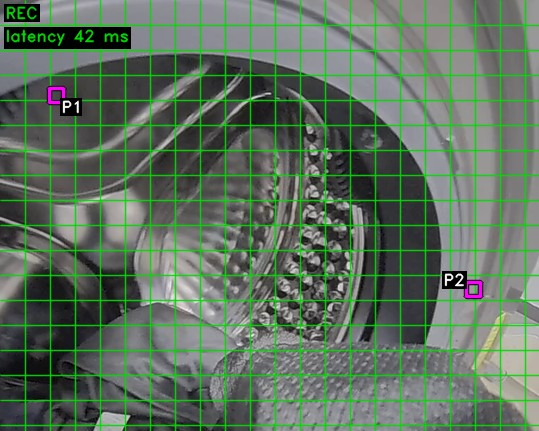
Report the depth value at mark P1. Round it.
around 31 cm

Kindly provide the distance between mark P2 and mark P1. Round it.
around 39 cm

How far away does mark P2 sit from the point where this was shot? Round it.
around 23 cm

